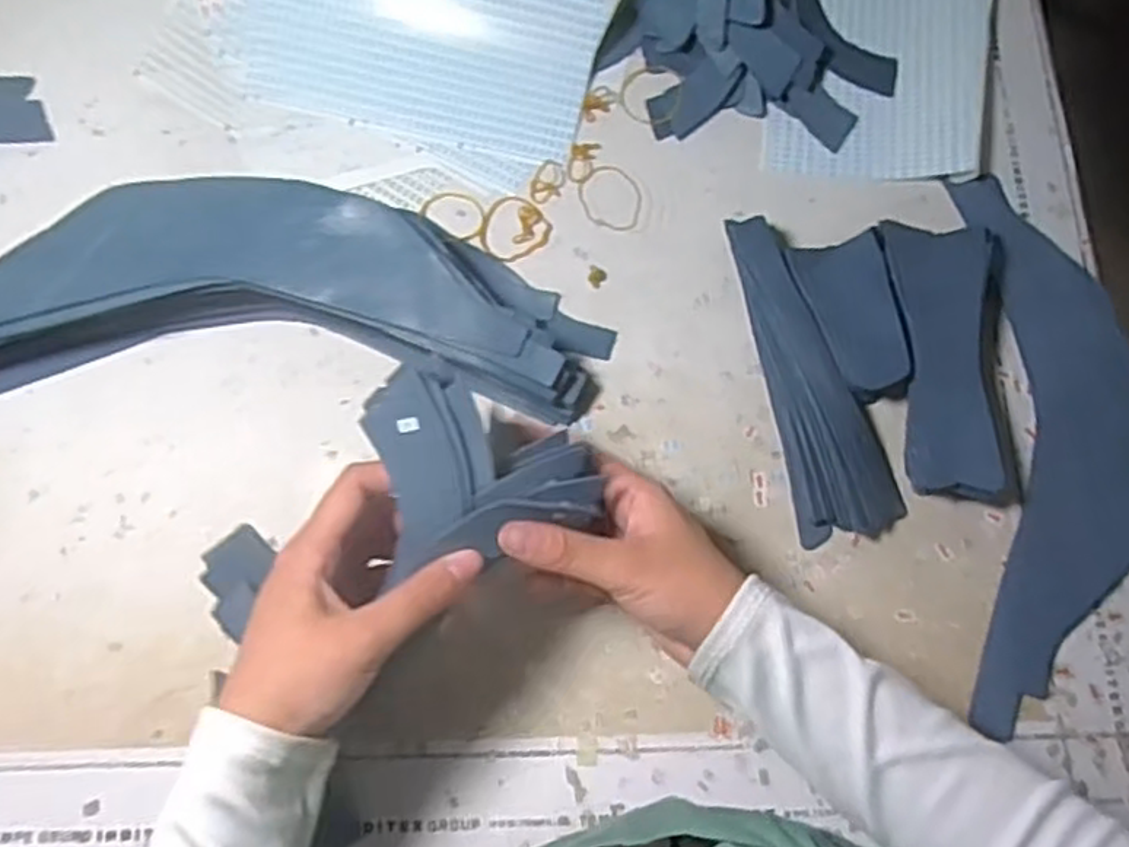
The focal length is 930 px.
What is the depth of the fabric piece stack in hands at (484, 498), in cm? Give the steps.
Edge pixels: (388, 477), (602, 477)
Physical span ≈ 8.9 cm
Apparent span = 602 − 388 = 214 px
Distance from the camera = focal length × physical span ÷ apparent span = 930 × 8.9 ÷ 214 = 38.7 cm
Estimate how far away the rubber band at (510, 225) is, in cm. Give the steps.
Edge pixels: (478, 230), (552, 230)
Physical span ≈ 4.4 cm
Apparent span = 552 − 478 = 74 px
Distance from the camera = focal length × physical span ÷ apparent span = 930 × 4.4 ÷ 74 = 55.3 cm
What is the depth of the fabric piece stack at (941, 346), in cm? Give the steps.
Edge pixels: (936, 233), (963, 499)
Physical span ≈ 14.8 cm
Apparent span = √((963 − 936)² + (499 − 233)²) = 267 px
Distance from the camera = focal length × physical span ÷ apparent span = 930 × 14.8 ÷ 267 = 51.6 cm
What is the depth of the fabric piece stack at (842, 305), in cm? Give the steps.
Edge pixels: (832, 246), (877, 399)
Physical span ≈ 9.0 cm
Apparent span = √((877 − 832)² + (399 − 246)²) = 159 px
Distance from the camera = focal length × physical span ÷ apparent span = 930 × 9.0 ÷ 159 = 52.6 cm
